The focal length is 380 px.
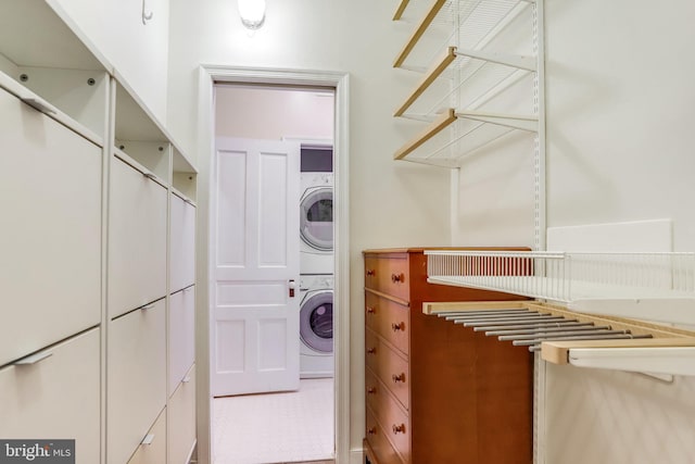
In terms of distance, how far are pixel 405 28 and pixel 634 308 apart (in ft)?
6.89

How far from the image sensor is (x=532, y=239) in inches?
60.2

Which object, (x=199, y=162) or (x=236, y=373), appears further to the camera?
(x=236, y=373)

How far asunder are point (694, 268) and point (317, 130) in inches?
121

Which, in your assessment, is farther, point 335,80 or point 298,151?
point 298,151

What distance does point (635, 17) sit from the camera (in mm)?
1048

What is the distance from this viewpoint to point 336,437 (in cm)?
215

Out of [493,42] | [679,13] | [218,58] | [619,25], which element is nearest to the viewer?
[679,13]

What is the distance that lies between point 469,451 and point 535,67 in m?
1.47

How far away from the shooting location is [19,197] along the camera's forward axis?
0.60m

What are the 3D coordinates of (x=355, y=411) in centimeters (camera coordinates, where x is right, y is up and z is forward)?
(5, -101, 214)

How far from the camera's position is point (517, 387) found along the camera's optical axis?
148 cm

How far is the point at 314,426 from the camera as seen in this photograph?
8.31 feet

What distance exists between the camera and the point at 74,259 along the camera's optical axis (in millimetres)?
770

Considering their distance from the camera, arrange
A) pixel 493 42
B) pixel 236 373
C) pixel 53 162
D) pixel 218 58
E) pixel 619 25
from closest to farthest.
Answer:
pixel 53 162, pixel 619 25, pixel 493 42, pixel 218 58, pixel 236 373

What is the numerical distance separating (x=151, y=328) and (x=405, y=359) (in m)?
0.92

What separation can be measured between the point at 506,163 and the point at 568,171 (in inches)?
15.5

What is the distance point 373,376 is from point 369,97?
1.56m

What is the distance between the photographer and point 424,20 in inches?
61.8

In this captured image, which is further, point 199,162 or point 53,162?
point 199,162

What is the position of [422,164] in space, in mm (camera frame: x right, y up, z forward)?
(444, 396, 2248)

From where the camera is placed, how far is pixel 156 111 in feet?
6.30

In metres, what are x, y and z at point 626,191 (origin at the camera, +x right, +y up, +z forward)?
(0.79, 0.11, 1.09)
